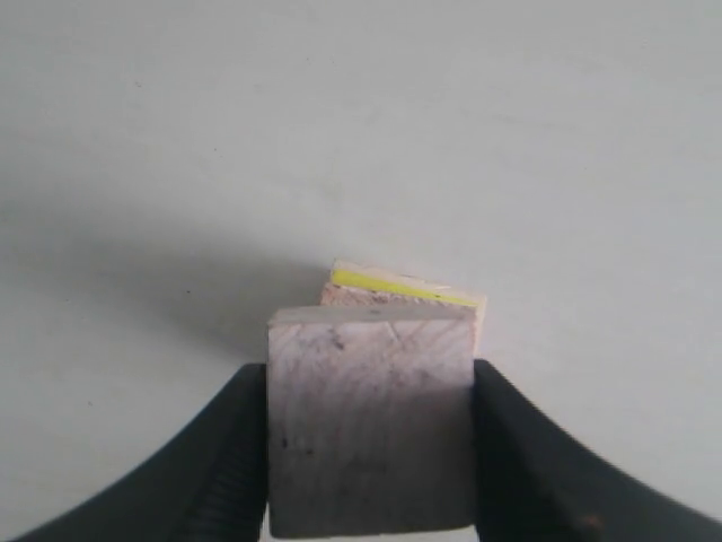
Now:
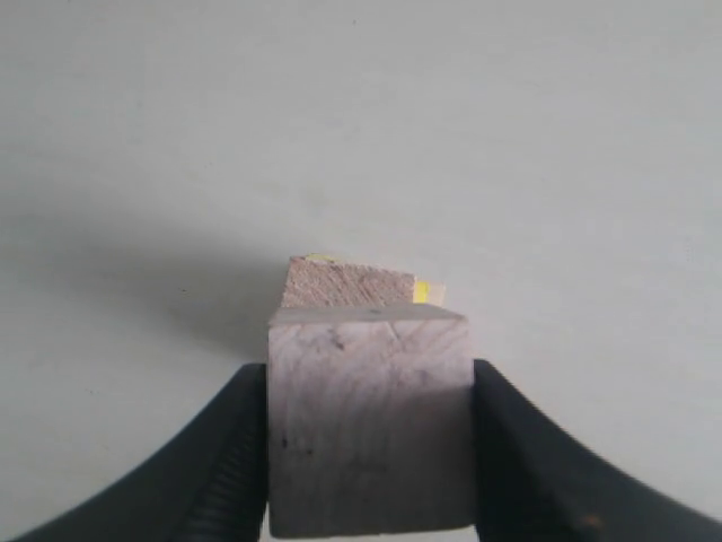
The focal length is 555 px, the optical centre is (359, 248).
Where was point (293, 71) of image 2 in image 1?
[310, 50]
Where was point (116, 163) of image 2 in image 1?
[115, 150]
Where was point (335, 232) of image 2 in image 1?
[356, 230]
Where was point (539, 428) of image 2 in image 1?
on the gripper
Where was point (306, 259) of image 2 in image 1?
[343, 291]
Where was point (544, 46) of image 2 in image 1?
[591, 24]
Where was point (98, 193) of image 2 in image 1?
[95, 184]
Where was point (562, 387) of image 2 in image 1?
[606, 407]
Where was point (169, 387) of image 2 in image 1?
[175, 399]
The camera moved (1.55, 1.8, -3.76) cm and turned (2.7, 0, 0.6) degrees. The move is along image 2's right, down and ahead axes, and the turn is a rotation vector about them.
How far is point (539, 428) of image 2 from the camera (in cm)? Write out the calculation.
In image 1: it moves with the camera, so can't triangulate
Depth ≈ 9.0 cm
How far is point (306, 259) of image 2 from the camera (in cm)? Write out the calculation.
In image 1: (343, 291)
Lens distortion: small
Without the rotation = (343, 291) rotated by (-2.7, 0, -0.6) degrees = (344, 318)
Disparity in y = 318 - 259 = 59 px
Pixels from centre = 318 - 248 = 70 px
Depth = (focal length * move down - pixels from centre * move ahead) / disparity = (555 * 1.8 - 70 * (-3.76)) / 59 = (999 - (-263.2)) / 59 = 1262.2 / 59 = 21.4 cm
